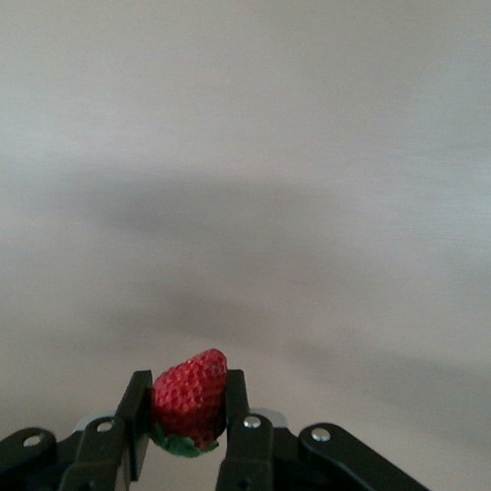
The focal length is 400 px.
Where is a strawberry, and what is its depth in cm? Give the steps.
Position in the image: (188, 398)
Edge pixels: (186, 455), (190, 358)
Size in pixels = √((190 − 186)² + (455 − 358)²) = 97 px
Real size ≈ 3.4 cm
Depth = focal length × real size ÷ size in pixels = 400 × 3.4 ÷ 97 = 14.0 cm
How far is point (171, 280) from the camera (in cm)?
26.0
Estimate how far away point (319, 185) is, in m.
0.226
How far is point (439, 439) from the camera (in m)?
0.225
